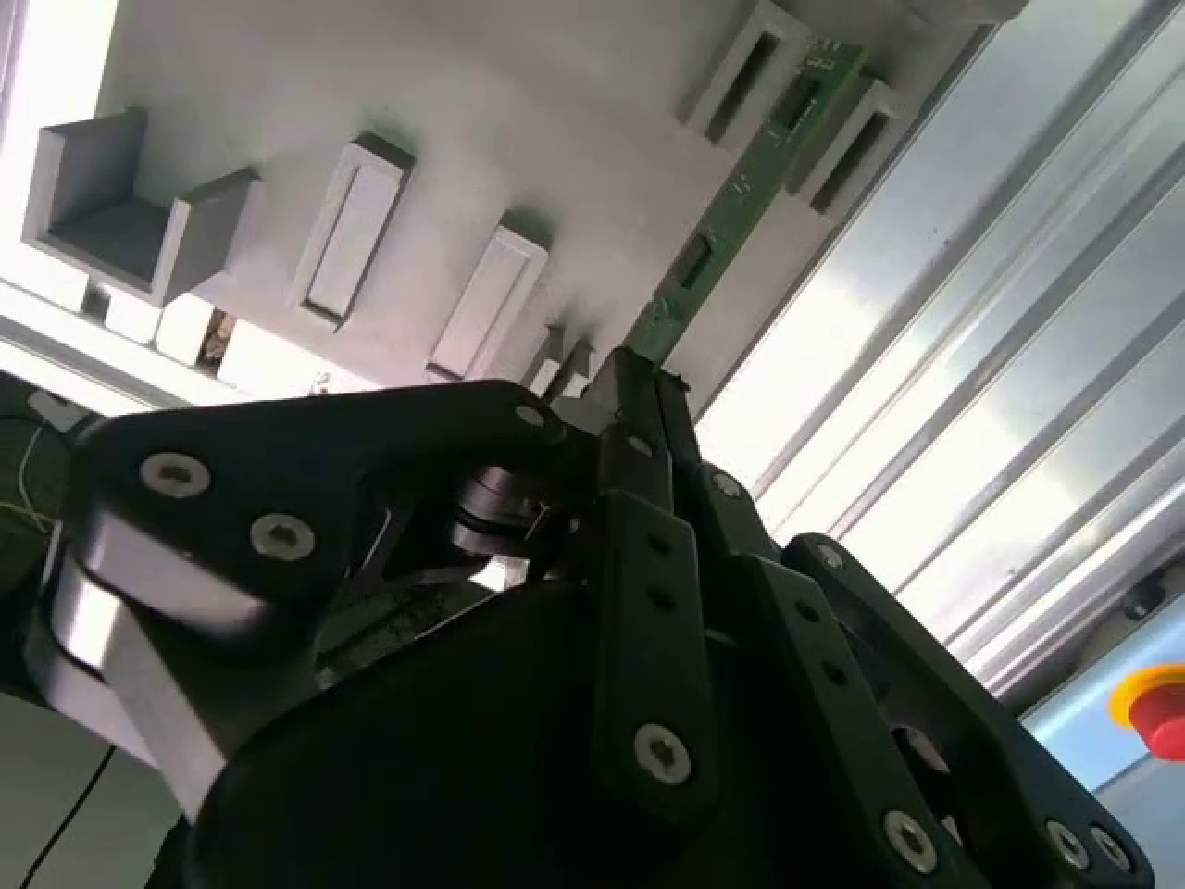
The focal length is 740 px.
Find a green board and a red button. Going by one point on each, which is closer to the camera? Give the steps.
Green board: pixel (828, 73), depth ≈ 16.7 cm
Red button: pixel (1158, 712), depth ≈ 27.5 cm
Comparison: 16.7 < 27.5
Closer: green board
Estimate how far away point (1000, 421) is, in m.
0.27
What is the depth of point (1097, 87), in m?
0.21
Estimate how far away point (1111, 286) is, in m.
0.24
